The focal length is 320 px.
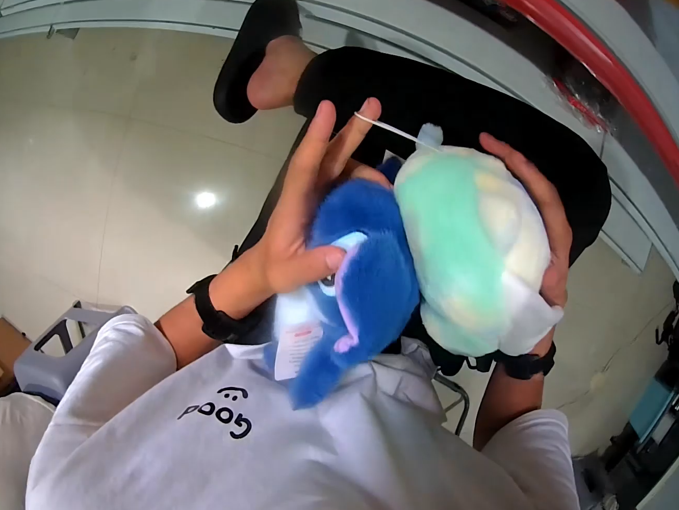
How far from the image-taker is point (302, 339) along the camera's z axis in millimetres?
248

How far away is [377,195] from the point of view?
218mm

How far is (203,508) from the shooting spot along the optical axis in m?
0.135

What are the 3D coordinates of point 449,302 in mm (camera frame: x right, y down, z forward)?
(72, 30, 198)

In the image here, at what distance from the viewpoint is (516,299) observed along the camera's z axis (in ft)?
0.570

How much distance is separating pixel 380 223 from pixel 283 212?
6.8 cm

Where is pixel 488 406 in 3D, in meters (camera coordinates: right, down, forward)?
(0.207, 0.196, 0.362)

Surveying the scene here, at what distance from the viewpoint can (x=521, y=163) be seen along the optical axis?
19.5 cm

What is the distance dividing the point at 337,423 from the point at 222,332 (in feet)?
0.475

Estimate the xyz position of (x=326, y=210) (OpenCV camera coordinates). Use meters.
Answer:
(-0.009, -0.031, 0.222)

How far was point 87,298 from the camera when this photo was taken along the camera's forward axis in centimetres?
100.7

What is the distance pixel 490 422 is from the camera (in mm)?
353

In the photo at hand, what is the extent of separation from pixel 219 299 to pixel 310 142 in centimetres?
17.7

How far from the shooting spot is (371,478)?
0.200 m

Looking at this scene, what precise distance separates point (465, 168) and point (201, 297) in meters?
0.258

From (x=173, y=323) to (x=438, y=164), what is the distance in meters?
0.304

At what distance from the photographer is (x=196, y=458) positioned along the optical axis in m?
0.168
